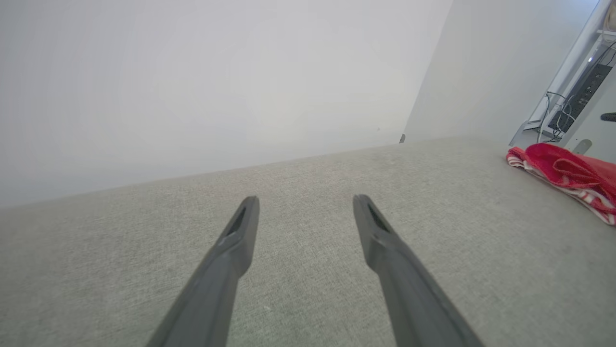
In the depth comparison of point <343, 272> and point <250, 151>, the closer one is point <343, 272>.
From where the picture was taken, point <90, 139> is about 0.312 metres away.
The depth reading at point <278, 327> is 0.130 metres.
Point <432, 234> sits 0.194 metres from the camera.
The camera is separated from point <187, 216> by 0.190 metres.
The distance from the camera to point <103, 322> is 0.123 metres.
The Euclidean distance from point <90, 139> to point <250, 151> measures 0.231 metres.
